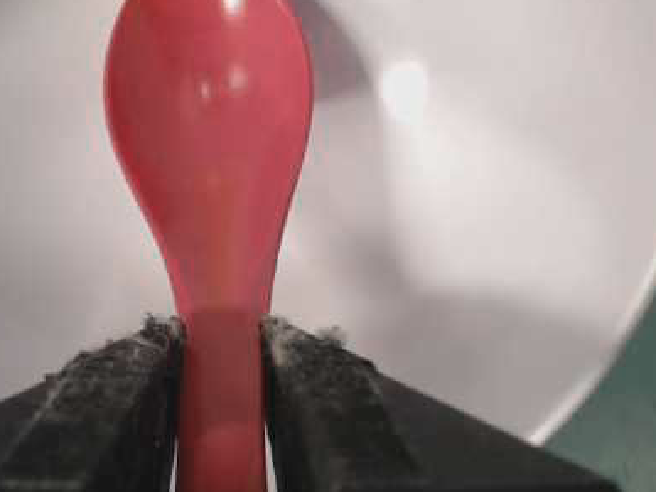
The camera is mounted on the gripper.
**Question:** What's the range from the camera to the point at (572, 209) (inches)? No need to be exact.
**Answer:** 7

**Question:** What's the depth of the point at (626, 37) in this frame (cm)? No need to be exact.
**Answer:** 17

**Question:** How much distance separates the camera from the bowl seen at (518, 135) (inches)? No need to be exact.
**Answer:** 7

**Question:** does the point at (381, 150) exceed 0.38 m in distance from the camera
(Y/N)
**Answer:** N

